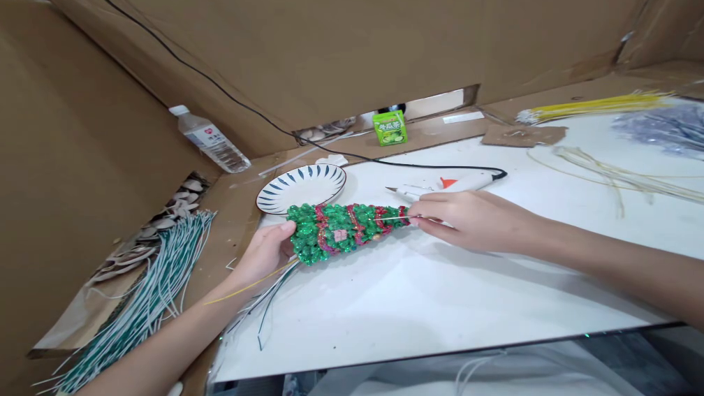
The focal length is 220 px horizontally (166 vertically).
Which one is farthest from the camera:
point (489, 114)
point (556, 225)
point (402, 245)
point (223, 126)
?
point (223, 126)

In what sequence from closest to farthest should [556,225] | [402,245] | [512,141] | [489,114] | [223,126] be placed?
1. [556,225]
2. [402,245]
3. [512,141]
4. [489,114]
5. [223,126]

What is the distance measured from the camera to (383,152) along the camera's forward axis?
48.6cm

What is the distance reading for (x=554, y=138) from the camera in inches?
14.09

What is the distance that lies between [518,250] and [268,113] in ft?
1.966

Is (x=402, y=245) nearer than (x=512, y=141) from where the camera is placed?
Yes

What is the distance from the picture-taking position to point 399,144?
0.494 m

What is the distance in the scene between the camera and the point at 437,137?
18.71 inches

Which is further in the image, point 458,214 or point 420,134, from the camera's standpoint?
point 420,134

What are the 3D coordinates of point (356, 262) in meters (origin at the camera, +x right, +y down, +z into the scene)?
(0.007, 0.110, 0.282)

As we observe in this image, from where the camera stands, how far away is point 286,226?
0.231 m

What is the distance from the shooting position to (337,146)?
22.64 inches

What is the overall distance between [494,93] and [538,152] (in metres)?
0.300

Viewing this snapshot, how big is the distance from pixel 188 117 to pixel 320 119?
28.9 cm

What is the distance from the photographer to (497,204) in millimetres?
187

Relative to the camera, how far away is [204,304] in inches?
9.00

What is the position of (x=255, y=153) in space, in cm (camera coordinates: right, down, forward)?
(-27.5, -17.0, 65.2)

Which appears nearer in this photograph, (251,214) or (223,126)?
(251,214)

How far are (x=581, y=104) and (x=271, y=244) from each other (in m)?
0.628

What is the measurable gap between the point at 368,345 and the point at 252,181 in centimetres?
47.1

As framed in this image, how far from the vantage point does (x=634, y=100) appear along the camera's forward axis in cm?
36.8

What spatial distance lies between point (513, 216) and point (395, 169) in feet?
0.887

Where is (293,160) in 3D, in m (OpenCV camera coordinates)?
(-0.149, -0.128, 0.575)
